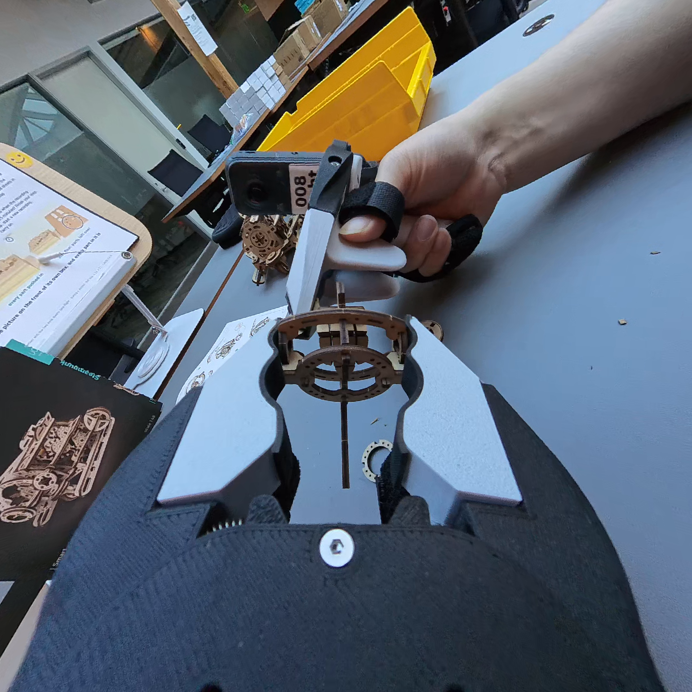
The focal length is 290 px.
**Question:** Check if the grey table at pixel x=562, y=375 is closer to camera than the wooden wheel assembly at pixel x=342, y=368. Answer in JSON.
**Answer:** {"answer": false}

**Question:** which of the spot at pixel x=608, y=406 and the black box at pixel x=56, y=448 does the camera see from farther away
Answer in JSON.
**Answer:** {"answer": "black box at pixel x=56, y=448"}

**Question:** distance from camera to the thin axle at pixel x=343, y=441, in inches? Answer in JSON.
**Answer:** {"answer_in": 5.5}

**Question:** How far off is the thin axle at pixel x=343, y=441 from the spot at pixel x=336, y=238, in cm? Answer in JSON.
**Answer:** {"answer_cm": 10.8}

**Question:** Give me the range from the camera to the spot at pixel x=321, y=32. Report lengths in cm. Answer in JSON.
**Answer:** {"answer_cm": 409.0}

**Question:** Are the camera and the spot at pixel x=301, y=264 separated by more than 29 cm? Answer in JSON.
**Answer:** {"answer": false}

